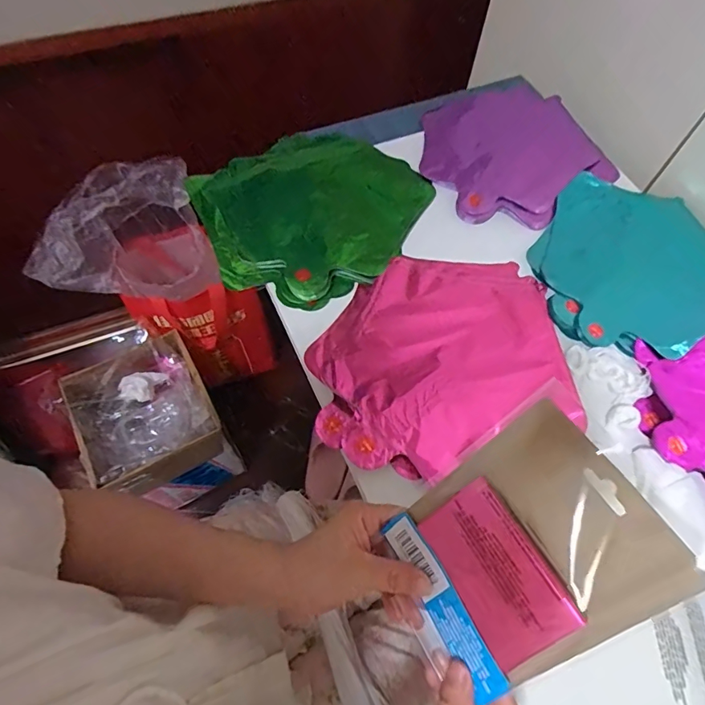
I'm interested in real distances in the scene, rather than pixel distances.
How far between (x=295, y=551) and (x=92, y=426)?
2.399 ft

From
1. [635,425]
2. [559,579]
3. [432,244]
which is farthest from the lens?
[432,244]

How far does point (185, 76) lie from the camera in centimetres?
83.2

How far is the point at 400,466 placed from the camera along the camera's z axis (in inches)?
15.96

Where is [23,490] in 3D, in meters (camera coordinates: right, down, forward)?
(-0.214, 0.090, 0.301)

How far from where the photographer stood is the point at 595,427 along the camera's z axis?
0.430 meters

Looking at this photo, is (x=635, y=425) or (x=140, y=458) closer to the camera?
(x=635, y=425)

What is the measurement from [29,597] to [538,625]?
275 millimetres

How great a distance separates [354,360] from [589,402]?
0.229m

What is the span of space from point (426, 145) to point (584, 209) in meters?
0.217

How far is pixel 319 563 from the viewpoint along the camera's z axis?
31.4cm

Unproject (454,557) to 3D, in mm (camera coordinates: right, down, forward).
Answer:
(63, 128, 288)

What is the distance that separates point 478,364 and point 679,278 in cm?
29.3

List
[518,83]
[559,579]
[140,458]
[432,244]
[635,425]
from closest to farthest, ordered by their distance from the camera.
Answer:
1. [559,579]
2. [635,425]
3. [432,244]
4. [518,83]
5. [140,458]

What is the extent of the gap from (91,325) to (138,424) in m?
0.531

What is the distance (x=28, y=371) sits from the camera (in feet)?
4.255

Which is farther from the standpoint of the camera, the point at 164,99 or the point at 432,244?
the point at 164,99

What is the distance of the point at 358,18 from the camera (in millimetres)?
859

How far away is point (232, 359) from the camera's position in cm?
113.9

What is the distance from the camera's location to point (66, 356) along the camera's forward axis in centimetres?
132.8

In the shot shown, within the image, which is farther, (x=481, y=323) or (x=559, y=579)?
(x=481, y=323)

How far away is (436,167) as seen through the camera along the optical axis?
1.937ft

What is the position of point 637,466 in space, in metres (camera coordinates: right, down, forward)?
(0.251, 0.101, 0.408)
